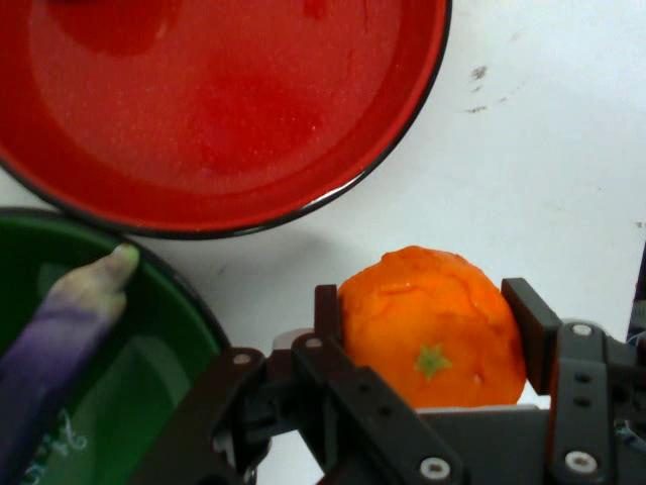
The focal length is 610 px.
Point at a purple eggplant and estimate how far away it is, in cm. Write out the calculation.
Position in the image: (57, 344)
Opposite edges: (18, 335), (80, 373)
Size in the image = √((80 − 18)² + (373 − 335)²) = 73 px
Real size ≈ 3.0 cm
Depth = focal length × real size ÷ size in the image = 610 × 3.0 ÷ 73 = 25.1 cm
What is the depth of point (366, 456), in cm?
10.2
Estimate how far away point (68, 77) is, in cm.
31.4
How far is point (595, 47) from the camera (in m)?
0.341
